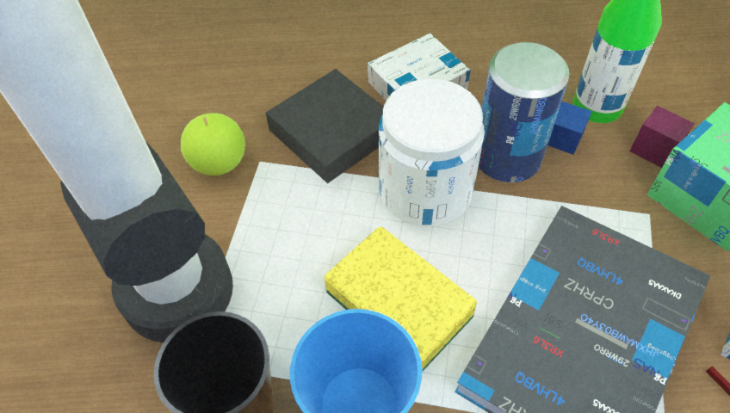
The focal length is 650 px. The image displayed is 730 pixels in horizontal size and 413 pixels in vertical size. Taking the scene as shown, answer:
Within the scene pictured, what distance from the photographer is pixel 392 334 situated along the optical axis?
466 mm

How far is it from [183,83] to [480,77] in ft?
1.062

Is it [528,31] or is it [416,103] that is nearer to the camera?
[416,103]

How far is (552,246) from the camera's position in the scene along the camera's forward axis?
554 millimetres

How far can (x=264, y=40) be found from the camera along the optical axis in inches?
29.41

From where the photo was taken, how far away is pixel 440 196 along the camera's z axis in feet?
1.812

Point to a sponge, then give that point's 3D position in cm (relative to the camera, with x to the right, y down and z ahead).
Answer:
(402, 292), at (3.0, 6.9, 52.7)

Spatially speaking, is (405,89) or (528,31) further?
(528,31)

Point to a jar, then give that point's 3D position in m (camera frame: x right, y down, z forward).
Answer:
(429,151), at (0.050, -0.043, 0.509)

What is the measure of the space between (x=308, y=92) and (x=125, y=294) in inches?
10.52

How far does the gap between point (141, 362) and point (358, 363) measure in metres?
0.177

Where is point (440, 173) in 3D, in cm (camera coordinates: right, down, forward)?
(6.1, -2.7, 52.5)

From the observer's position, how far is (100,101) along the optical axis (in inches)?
13.81

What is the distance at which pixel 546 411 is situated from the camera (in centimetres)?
47.4

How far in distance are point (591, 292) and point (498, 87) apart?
7.24 inches

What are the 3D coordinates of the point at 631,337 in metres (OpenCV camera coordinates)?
(0.207, 0.102, 0.506)

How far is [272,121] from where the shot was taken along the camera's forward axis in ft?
2.114

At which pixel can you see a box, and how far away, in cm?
[416, 66], 67.6 cm

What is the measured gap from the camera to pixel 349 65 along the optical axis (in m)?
0.720

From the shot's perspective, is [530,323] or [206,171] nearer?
[530,323]
